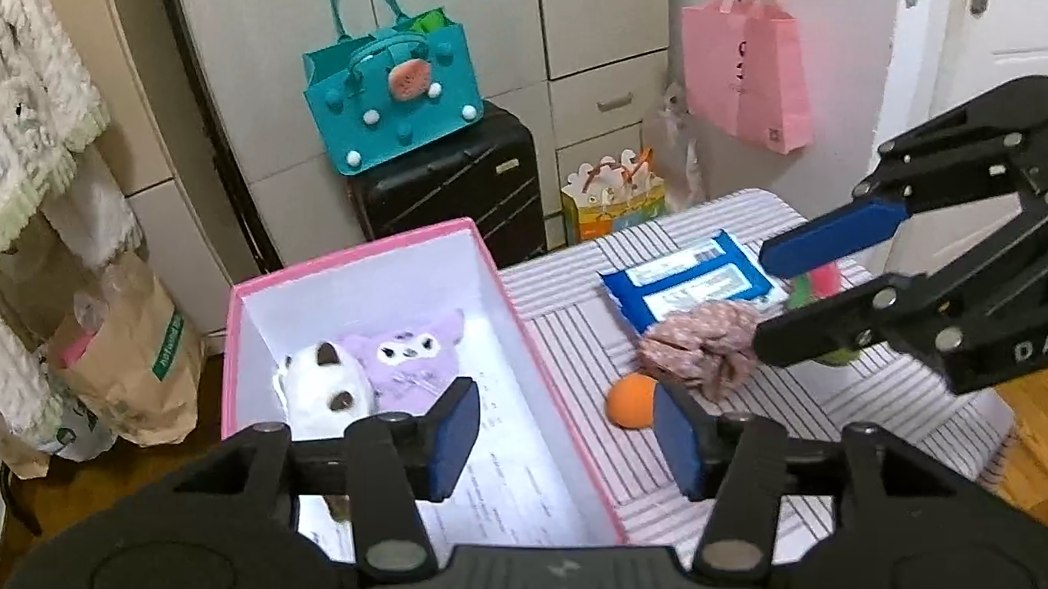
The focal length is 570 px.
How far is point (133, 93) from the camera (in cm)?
92.4
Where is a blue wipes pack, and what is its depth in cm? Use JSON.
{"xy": [695, 279], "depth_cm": 50.0}
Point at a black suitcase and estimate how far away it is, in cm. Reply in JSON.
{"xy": [454, 183], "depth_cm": 105.3}
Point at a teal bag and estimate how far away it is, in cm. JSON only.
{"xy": [389, 76], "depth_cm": 92.4}
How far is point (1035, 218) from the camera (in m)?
0.122
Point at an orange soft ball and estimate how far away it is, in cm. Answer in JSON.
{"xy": [630, 401], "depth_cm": 40.6}
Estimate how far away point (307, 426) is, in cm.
37.9
